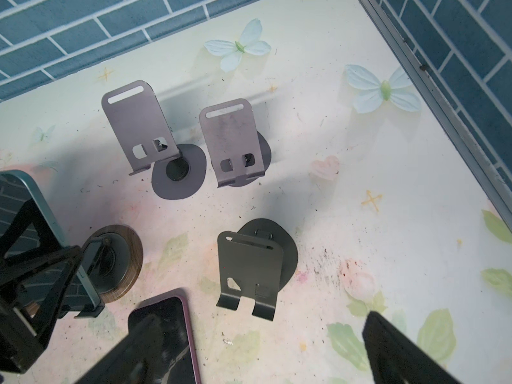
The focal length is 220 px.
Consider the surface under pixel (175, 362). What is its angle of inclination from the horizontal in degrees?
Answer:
2°.
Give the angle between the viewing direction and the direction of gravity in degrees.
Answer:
22°.
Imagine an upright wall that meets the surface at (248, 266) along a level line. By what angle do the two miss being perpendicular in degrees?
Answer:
50°.
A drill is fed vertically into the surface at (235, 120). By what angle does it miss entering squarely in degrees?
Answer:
43°.
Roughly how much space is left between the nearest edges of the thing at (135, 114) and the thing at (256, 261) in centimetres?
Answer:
8.7 centimeters.
